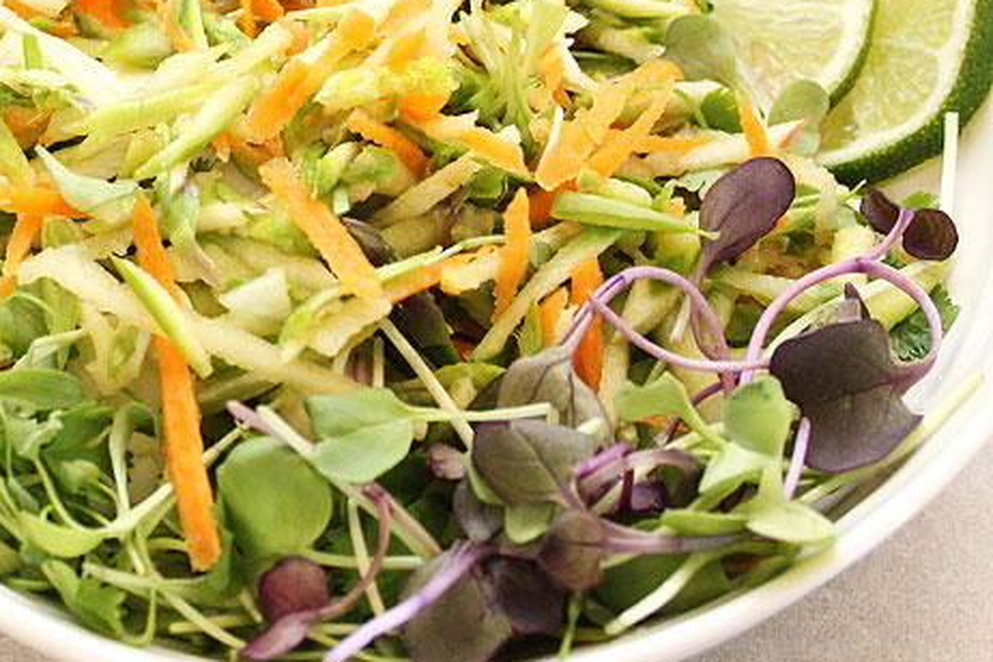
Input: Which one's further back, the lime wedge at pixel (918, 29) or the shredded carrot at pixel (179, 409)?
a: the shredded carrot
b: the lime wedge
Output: b
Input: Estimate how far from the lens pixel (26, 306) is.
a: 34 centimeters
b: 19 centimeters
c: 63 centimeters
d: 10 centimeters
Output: a
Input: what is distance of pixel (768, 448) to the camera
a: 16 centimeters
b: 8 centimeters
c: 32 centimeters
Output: c
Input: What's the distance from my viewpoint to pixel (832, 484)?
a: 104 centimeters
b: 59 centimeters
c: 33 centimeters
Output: c
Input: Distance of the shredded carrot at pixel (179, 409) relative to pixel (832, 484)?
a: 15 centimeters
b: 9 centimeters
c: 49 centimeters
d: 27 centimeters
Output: b
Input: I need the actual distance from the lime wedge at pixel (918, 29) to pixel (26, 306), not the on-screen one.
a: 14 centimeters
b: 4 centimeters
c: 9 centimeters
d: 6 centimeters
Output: a
